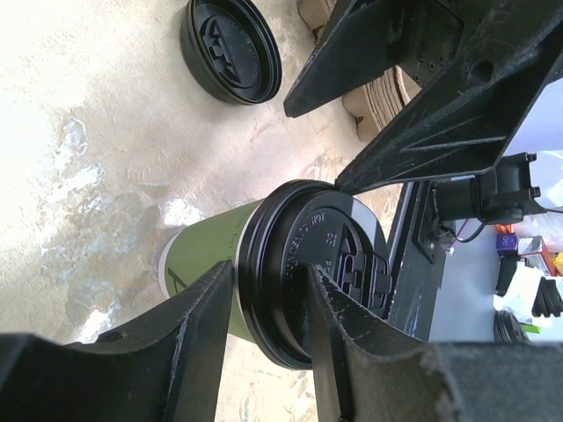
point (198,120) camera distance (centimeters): 26
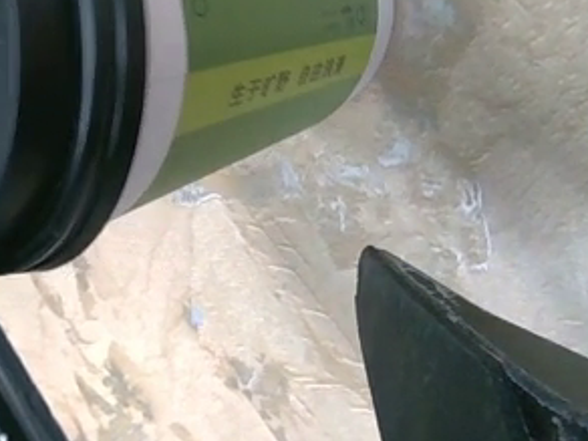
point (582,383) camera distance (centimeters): 9
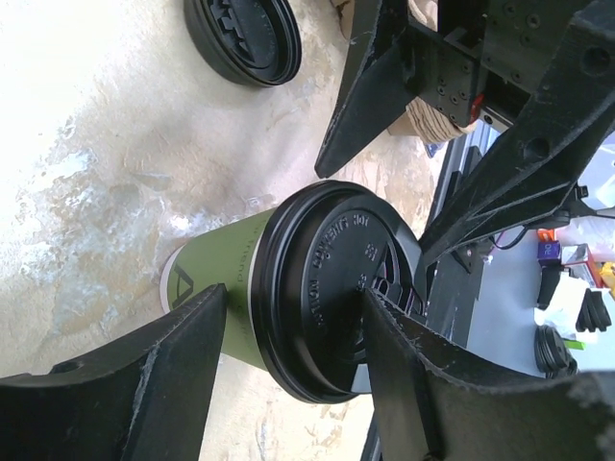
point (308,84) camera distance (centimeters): 32
